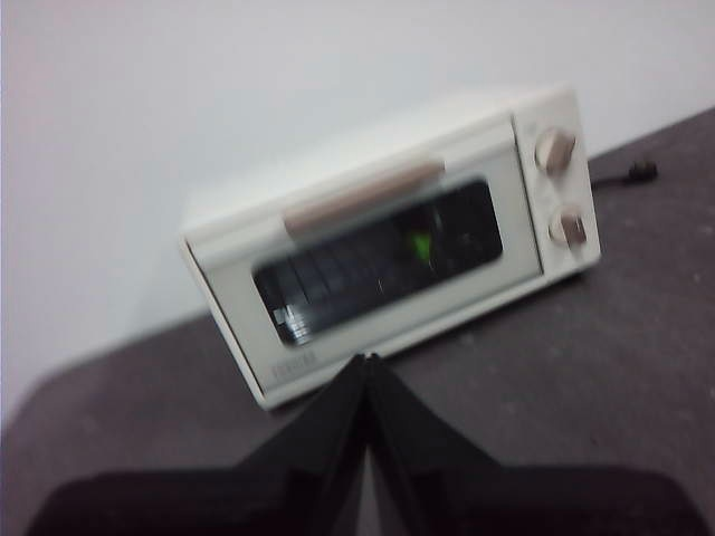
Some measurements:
In camera coordinates, the spot at <181, 468> has a depth of 46.8 centimeters.
The spot at <37, 210> lies at roughly 69.6 centimeters from the camera.
The actual distance between the spot at <417, 38> and the spot at <409, 30> is close to 1.6 centimeters.
The spot at <685, 61> lies at roughly 87.1 centimeters from the camera.
The depth at the spot at <56, 149> is 67.9 centimeters.
From the viewpoint of this photo, the spot at <163, 86> is 68.6 centimeters away.
The actual distance between the spot at <181, 468> and the spot at <685, 61> is close to 98.3 centimeters.
Straight-line distance, the spot at <37, 210> to the spot at <56, 149>: 9.0 centimeters.
